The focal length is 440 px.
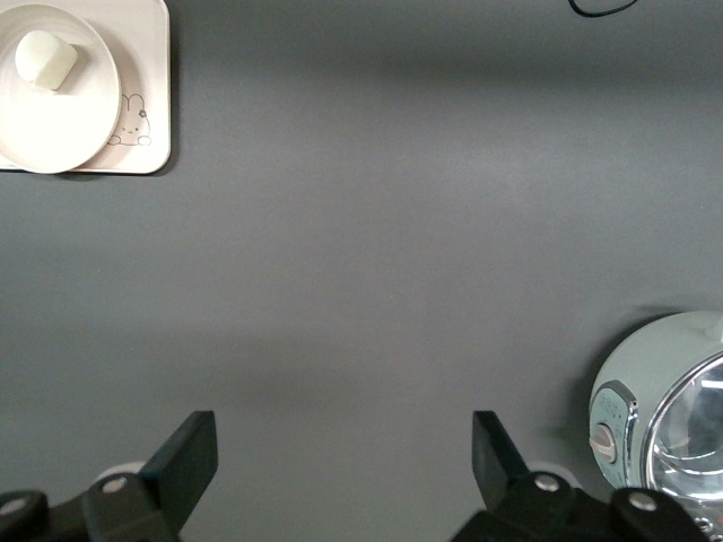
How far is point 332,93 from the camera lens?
0.525 meters

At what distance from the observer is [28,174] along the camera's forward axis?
564mm

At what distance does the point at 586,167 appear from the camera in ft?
1.686

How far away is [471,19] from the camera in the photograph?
505 mm

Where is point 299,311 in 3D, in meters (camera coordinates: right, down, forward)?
(-0.082, 0.049, 0.558)

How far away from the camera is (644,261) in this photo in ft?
1.711

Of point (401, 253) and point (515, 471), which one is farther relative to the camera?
point (401, 253)

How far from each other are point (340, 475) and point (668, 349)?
0.417 meters

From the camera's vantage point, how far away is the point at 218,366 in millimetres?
574

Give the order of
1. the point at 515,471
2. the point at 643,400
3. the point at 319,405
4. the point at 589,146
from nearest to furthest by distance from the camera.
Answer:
the point at 515,471 → the point at 643,400 → the point at 589,146 → the point at 319,405

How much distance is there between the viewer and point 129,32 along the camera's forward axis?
53.1 cm

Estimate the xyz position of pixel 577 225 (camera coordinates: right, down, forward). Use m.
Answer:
(0.256, -0.057, 0.522)

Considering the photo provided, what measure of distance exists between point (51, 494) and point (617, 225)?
832mm

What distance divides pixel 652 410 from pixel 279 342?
0.417 m

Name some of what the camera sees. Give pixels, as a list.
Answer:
- glass lid (667, 407)

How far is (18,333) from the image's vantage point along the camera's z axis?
0.588 metres

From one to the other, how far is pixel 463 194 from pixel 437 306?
140mm

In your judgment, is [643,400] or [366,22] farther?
[366,22]
